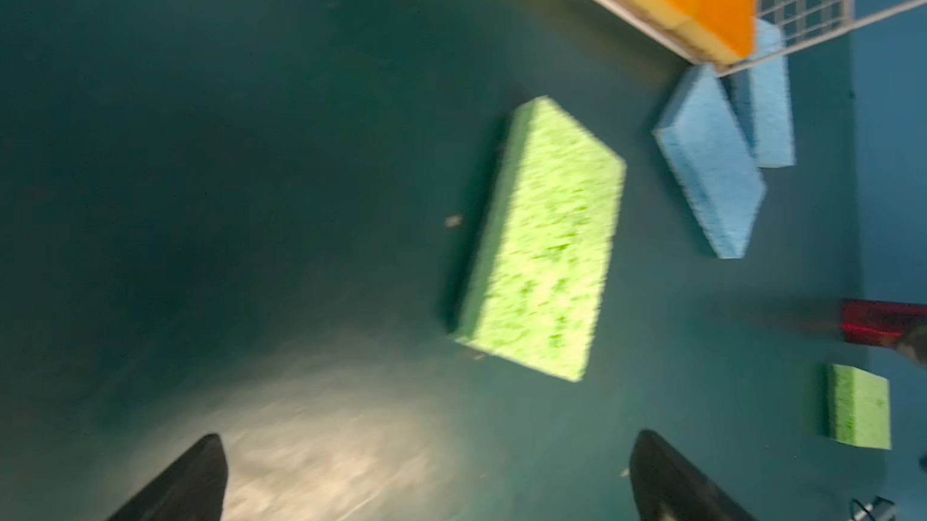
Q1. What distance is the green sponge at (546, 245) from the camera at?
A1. 189 millimetres

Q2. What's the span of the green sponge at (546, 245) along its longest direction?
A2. 111 millimetres

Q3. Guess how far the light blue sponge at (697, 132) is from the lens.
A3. 278 millimetres

